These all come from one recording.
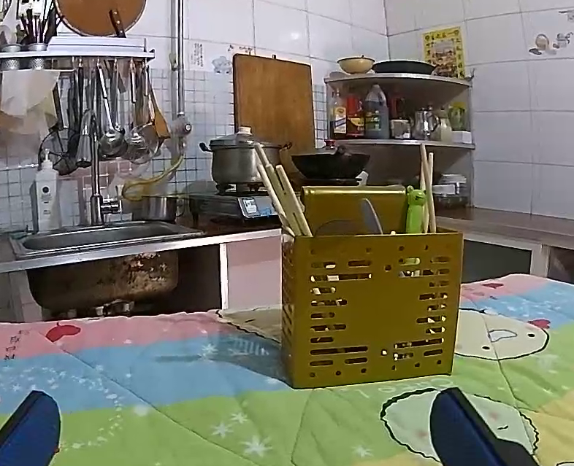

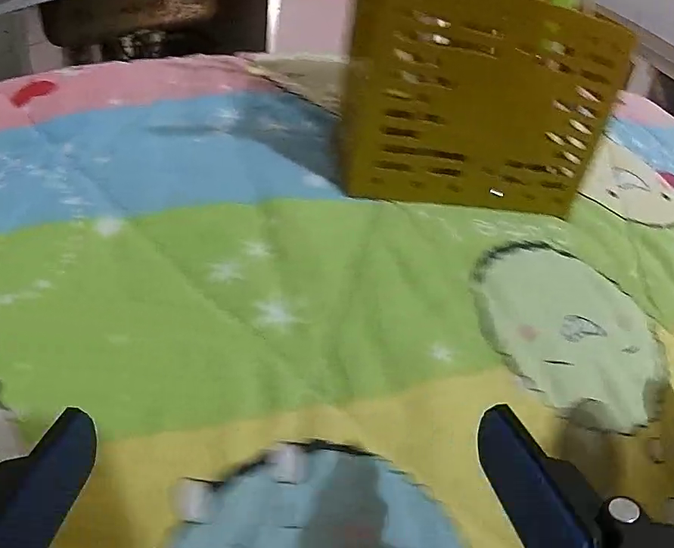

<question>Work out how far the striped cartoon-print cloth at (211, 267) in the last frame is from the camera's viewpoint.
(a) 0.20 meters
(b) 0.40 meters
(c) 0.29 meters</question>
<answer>a</answer>
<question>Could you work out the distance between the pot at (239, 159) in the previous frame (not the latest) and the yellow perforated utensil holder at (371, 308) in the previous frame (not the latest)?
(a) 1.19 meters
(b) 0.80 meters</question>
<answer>a</answer>
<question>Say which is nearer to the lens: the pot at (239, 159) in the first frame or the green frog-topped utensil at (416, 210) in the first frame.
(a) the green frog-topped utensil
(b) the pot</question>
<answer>a</answer>
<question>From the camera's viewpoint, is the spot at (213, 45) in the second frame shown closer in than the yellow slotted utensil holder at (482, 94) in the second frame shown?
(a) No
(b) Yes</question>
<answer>a</answer>
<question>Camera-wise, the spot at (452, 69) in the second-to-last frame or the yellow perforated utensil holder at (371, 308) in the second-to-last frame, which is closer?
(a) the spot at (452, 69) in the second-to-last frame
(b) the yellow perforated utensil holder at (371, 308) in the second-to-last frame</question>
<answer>b</answer>
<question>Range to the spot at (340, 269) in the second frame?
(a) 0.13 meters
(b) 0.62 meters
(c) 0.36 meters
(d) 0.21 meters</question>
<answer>d</answer>
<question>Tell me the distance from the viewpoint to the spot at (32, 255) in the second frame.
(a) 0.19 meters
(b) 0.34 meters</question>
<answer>a</answer>
